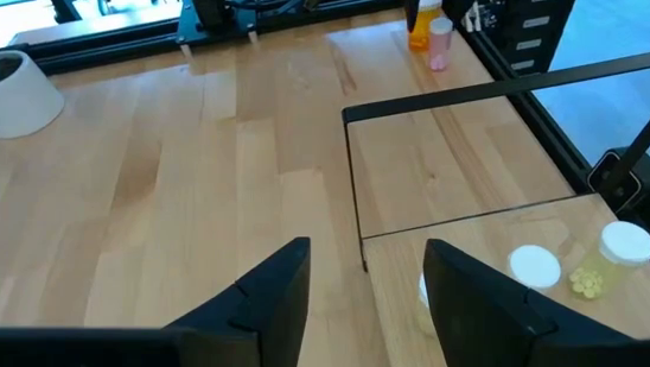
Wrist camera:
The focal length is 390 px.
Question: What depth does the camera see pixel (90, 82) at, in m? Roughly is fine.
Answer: 0.60 m.

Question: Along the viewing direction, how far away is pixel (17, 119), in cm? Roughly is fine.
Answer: 51 cm.

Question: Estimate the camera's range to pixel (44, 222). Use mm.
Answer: 427 mm.

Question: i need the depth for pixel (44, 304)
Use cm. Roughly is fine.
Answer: 36 cm.

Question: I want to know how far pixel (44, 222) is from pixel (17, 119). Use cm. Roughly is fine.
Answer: 18 cm.

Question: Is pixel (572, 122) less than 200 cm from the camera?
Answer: Yes.

